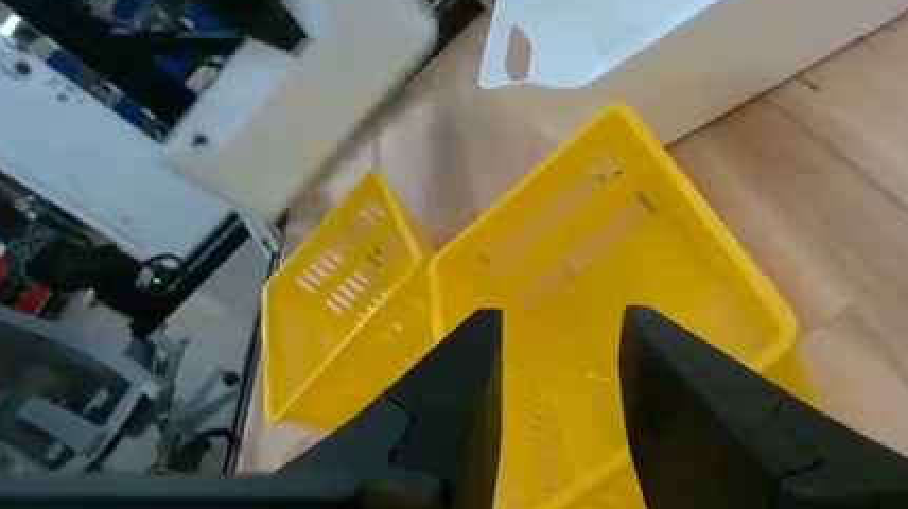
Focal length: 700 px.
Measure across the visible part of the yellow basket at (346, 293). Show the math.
True span ≈ 11.2 cm
Opposite edges: (266, 408), (420, 236)
Span in the image = √((420 - 266)² + (408 - 236)²) = 231 px
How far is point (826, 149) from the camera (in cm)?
26.8
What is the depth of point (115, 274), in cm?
69.4
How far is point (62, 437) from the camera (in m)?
1.41
